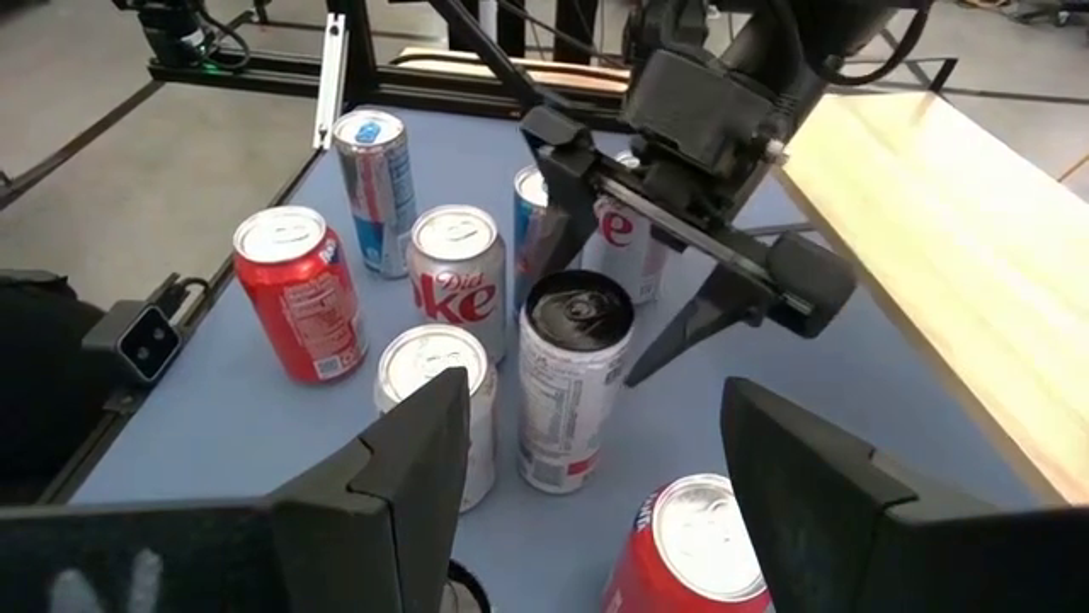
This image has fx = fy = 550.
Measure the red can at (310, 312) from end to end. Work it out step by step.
Real size ≈ 12.7 cm
Edges: (269, 210), (336, 377)
Apparent size = √((336 - 269)² + (377 - 210)²) = 180 px
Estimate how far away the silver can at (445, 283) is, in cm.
35.9
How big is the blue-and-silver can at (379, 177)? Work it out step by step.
Real size ≈ 14.4 cm
Edges: (363, 110), (403, 275)
Apparent size = √((403 - 363)² + (275 - 110)²) = 170 px
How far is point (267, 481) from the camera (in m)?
0.360
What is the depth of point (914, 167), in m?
0.405
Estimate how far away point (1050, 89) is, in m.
2.890
